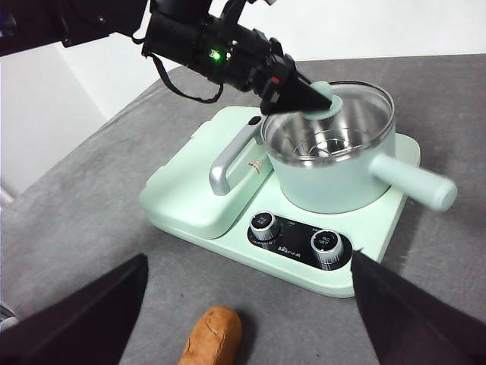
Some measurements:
Query: Would a 33cm advance of the TCP along its approach vector fall short of the potato? True or false?
Result: False
Query: Homework: in the wrist camera image, how far above or below the gripper axis is the potato? Tell me briefly.
Result: Looks like 21.6cm down.
Query: what sideways move puts the gripper in line with the potato? Tell me briefly.
Result: Should be 3.9cm to the left.
